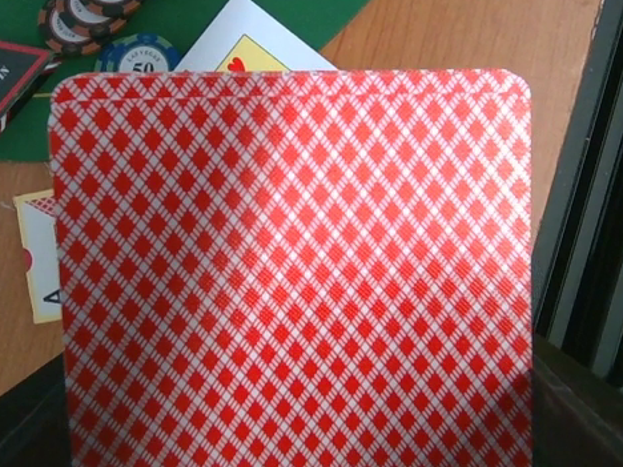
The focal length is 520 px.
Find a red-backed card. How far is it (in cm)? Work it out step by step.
Pixel: (296, 273)
Opposite edges: (61, 277), (528, 274)
Size in pixels = √((528 − 61)² + (277 − 274)²) = 467 px
Actual size ≈ 6.4 cm
Distance = focal length × actual size / size in pixels = 520 × 6.4 / 467 = 7.1 cm
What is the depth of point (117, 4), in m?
0.270
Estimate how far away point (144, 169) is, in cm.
6.8
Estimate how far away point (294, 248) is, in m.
0.070
